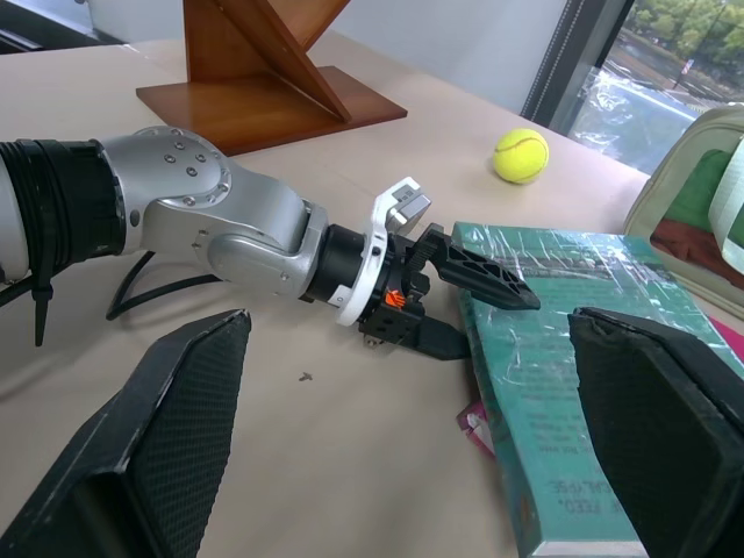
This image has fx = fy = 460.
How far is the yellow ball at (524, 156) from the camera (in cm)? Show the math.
Actual size: about 5.8 cm
Edge pixels: (493, 156), (548, 156)
Size in pixels = 548 - 493 = 55 px
Distance = focal length * actual size / size in pixels = 460 * 5.8 / 55 = 48.5 cm
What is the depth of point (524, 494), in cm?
22.1
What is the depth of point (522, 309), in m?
0.299
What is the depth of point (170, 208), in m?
0.220
